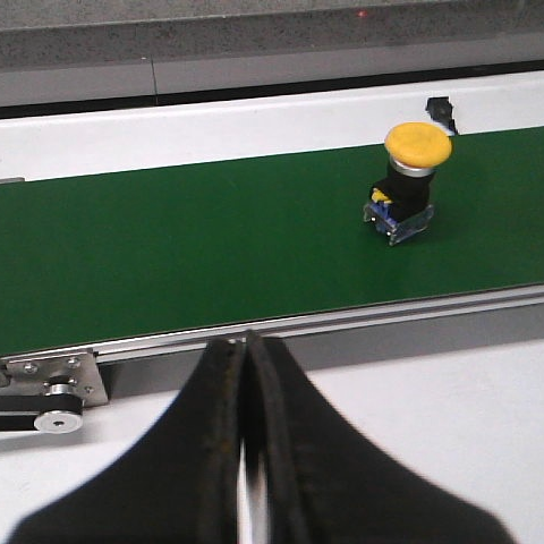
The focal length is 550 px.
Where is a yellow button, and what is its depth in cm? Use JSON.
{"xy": [417, 144], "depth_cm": 32.9}
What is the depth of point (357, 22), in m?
0.546
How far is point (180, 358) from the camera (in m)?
0.398
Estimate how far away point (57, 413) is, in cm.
32.5
